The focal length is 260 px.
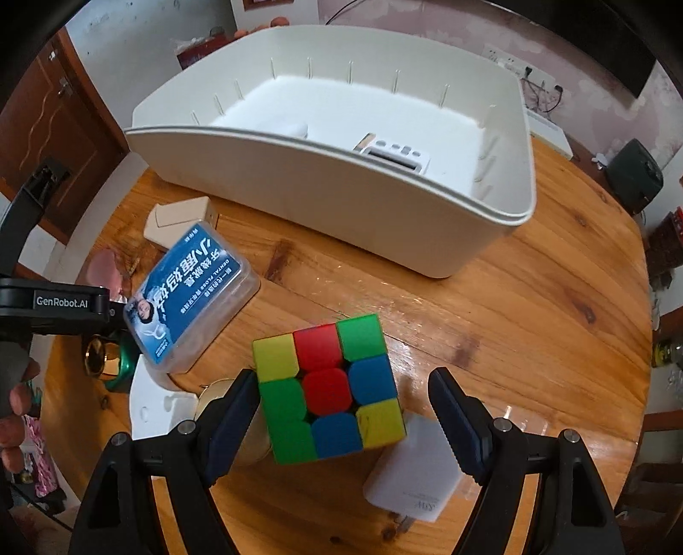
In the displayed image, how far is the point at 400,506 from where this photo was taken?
0.327 feet

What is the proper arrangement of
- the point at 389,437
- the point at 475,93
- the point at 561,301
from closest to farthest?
the point at 389,437 → the point at 561,301 → the point at 475,93

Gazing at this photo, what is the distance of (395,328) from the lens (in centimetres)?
15.3

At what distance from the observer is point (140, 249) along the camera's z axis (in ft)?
0.570

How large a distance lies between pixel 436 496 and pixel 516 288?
145 mm

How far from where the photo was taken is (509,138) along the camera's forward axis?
0.430ft

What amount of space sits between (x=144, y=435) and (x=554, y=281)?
0.311 metres

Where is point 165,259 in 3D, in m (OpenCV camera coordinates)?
(-0.112, -0.026, 0.135)

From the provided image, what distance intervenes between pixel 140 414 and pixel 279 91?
35.2 centimetres

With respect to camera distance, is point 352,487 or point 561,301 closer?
point 352,487

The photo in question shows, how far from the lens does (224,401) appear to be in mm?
84

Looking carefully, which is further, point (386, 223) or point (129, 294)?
point (129, 294)

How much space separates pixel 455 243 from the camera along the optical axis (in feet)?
0.367

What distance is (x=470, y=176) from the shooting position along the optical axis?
19.0cm

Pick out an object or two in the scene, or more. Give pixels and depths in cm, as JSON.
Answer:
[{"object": "screen", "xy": [395, 156], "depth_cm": 16.4}, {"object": "round wooden table", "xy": [533, 333], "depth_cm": 15.1}, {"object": "puzzle cube", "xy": [327, 387], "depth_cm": 9.4}, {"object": "white bin", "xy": [342, 188], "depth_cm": 11.2}]

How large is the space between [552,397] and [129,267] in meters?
0.349

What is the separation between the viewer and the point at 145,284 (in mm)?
130

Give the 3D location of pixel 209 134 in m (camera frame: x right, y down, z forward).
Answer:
(-0.071, -0.087, 0.103)
